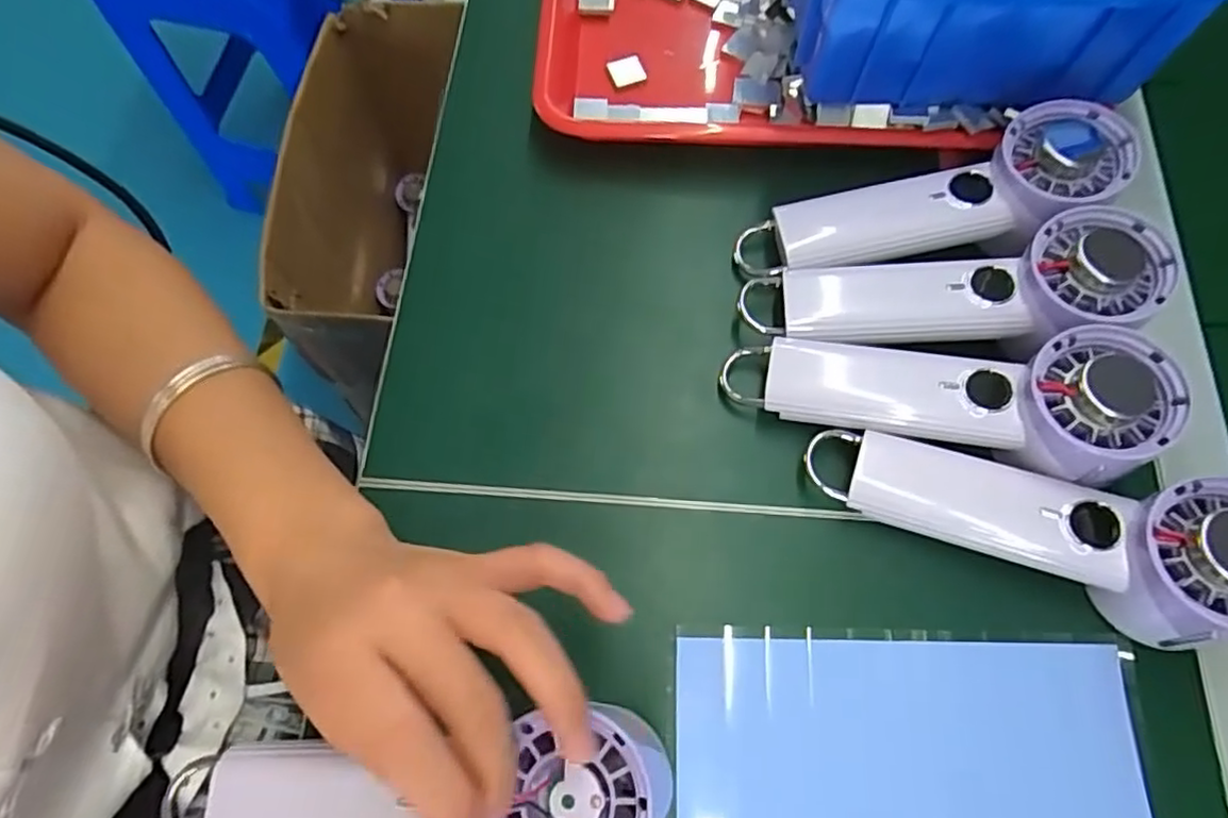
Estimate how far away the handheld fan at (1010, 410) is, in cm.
32.3
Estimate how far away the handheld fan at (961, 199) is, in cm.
35.7
